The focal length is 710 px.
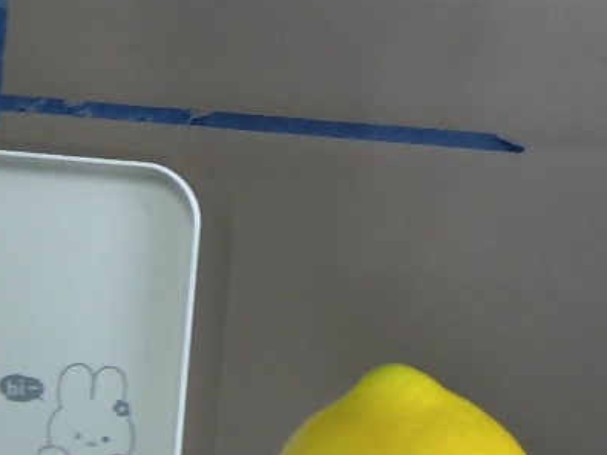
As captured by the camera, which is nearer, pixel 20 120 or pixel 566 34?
pixel 566 34

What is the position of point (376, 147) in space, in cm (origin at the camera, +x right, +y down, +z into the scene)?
(4.3, -4.7, 41.1)

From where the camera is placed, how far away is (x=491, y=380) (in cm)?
40.3

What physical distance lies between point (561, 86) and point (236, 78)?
190mm

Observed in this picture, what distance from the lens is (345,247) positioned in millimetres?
415

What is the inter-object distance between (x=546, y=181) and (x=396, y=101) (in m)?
0.10

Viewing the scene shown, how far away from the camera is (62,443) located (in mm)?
443

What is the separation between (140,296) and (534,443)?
244 mm

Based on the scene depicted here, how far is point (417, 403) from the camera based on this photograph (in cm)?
14.4

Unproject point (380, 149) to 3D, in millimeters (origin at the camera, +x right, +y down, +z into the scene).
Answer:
(45, -46, 411)

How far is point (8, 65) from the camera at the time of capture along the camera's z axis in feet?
1.47

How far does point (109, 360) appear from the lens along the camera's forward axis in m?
0.44

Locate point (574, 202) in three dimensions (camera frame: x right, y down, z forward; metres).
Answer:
(0.154, -0.014, 0.393)

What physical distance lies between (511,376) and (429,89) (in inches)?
6.73

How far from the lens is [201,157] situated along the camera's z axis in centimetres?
42.9

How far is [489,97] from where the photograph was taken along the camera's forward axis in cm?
40.0

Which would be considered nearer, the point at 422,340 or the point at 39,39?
the point at 422,340

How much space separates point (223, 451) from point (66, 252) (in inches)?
5.98

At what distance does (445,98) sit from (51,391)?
29.3 centimetres

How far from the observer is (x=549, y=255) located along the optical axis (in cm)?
39.6

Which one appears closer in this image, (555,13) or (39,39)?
(555,13)
